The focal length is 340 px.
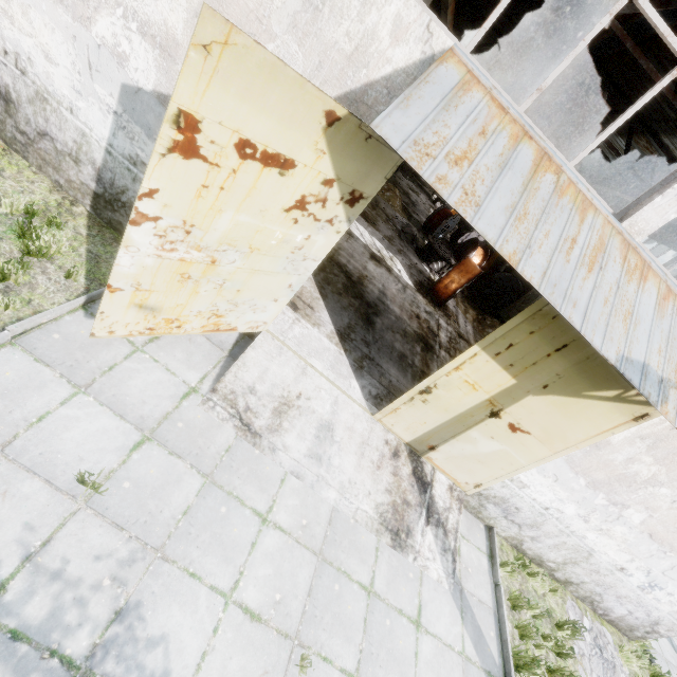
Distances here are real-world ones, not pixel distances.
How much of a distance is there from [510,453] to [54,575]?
687cm

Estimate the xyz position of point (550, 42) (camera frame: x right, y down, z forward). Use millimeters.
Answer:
(9780, -13634, 15609)

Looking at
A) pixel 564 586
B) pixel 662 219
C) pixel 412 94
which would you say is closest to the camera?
pixel 412 94

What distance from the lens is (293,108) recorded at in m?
3.16

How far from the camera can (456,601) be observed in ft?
19.7

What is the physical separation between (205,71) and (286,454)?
4978 millimetres

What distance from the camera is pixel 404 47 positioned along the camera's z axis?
3908mm

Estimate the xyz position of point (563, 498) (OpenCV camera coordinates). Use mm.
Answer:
(4511, 3216, 6793)

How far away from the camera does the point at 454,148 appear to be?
334 centimetres

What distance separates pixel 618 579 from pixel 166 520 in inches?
378

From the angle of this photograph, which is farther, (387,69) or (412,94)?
(387,69)

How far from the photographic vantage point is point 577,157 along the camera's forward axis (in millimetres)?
4137

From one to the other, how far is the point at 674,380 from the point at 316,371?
202 inches

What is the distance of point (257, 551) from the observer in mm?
4484

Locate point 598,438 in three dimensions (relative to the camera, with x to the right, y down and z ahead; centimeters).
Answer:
(450, 173, 587)

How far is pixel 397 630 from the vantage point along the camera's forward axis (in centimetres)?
501

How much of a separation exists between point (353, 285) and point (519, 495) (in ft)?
21.9

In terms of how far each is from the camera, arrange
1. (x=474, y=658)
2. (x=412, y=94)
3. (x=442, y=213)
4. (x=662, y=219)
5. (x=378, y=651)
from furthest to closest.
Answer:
1. (x=442, y=213)
2. (x=474, y=658)
3. (x=378, y=651)
4. (x=662, y=219)
5. (x=412, y=94)

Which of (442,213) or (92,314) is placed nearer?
(92,314)

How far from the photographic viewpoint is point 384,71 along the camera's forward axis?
4.07 meters

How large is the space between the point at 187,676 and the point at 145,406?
301 centimetres

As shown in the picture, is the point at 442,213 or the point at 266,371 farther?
the point at 442,213

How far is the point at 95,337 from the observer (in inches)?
173
